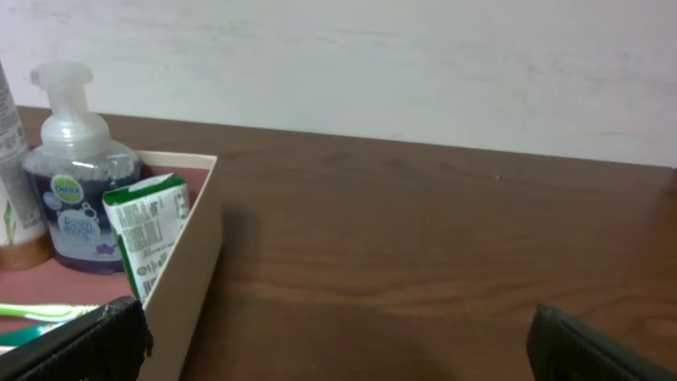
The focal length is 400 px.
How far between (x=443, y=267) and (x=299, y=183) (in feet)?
0.652

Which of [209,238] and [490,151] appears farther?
[490,151]

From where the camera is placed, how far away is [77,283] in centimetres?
31.2

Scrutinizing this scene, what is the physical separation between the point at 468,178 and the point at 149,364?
17.73 inches

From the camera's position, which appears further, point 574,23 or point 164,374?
point 574,23

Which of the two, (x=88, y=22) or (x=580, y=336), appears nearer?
(x=580, y=336)

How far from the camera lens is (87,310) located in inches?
10.30

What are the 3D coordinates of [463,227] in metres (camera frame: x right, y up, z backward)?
(0.137, -0.040, -0.439)

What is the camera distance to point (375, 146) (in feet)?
1.963

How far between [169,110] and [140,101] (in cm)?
4.4

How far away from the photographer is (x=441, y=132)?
61.3 centimetres

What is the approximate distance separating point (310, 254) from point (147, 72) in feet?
1.275

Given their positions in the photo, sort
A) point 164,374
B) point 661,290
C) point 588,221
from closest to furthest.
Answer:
1. point 164,374
2. point 661,290
3. point 588,221

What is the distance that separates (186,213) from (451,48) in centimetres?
42.3

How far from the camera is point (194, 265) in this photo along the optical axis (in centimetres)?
27.0

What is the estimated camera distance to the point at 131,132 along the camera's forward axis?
553mm

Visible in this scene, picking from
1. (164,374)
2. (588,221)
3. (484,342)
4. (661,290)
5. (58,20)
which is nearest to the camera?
(164,374)

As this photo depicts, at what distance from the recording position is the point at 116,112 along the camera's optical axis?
597mm

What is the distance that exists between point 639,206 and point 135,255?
1.952 ft

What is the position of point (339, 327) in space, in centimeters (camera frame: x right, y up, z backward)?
(0.1, -10.5, -30.5)

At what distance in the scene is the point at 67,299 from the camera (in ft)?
0.975

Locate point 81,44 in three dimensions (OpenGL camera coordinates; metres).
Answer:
(-0.361, 0.205, -0.546)

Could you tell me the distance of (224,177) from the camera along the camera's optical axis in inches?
18.74
